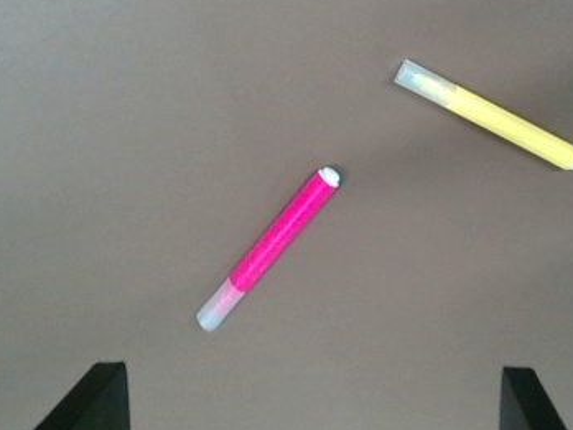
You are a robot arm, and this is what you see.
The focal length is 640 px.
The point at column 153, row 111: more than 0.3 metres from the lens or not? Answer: Yes
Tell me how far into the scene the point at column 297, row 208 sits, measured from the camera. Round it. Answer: Roughly 0.40 metres from the viewpoint.
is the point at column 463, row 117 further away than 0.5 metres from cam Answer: No
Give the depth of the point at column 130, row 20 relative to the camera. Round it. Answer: Its depth is about 0.37 metres.
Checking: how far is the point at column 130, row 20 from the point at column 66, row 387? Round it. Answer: My estimate is 0.25 metres.
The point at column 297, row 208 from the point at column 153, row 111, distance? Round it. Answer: It comes to 0.10 metres.
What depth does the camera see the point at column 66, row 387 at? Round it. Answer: The depth is 0.46 metres.
